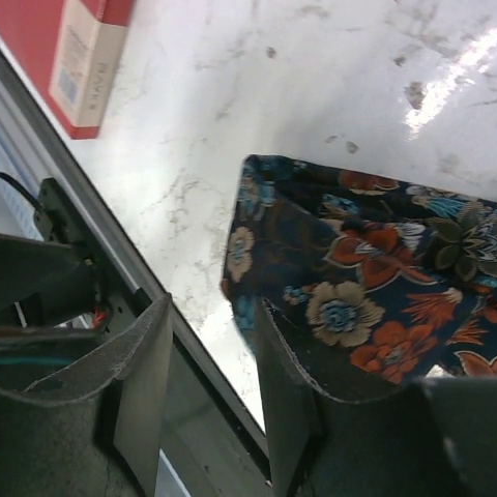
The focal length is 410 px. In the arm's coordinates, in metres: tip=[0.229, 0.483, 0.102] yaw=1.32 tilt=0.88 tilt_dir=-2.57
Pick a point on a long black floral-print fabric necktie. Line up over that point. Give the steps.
Long black floral-print fabric necktie: at (398, 273)
Going straight down, the gripper lands at: (250, 286)
Offset right in the image ≈ 0.057 m
Offset up in the image ≈ 0.021 m
Image right, in the arm's axes = (cos(yaw), sin(yaw)) = (cos(1.32), sin(1.32)) = (0.248, 0.969)
Image up, in the arm's axes = (-sin(yaw), cos(yaw)) = (-0.969, 0.248)
Move = offset right * image right + offset up * image up = 0.057 * (0.248, 0.969) + 0.021 * (-0.969, 0.248) = (-0.006, 0.060) m
New position = tip + move = (0.229, 0.483) + (-0.006, 0.060) = (0.223, 0.543) m
Distance to move = sqrt((-0.006)^2 + 0.060^2) = 0.060 m
Lined up to begin with (within 0.02 m)? 0.060 >= 0.02, so no
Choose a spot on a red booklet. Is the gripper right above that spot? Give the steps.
Red booklet: at (66, 41)
Going straight down, the gripper lands at: (250, 286)
Offset right in the image ≈ -0.194 m
Offset up in the image ≈ 0.119 m
Image right, in the arm's axes = (cos(yaw), sin(yaw)) = (cos(1.32), sin(1.32)) = (0.248, 0.969)
Image up, in the arm's axes = (-sin(yaw), cos(yaw)) = (-0.969, 0.248)
Move = offset right * image right + offset up * image up = -0.194 * (0.248, 0.969) + 0.119 * (-0.969, 0.248) = (-0.163, -0.158) m
New position = tip + move = (0.229, 0.483) + (-0.163, -0.158) = (0.066, 0.325) m
Distance to move = sqrt((-0.163)^2 + (-0.158)^2) = 0.227 m
Lined up (within 0.02 m)? 0.227 >= 0.02, so no
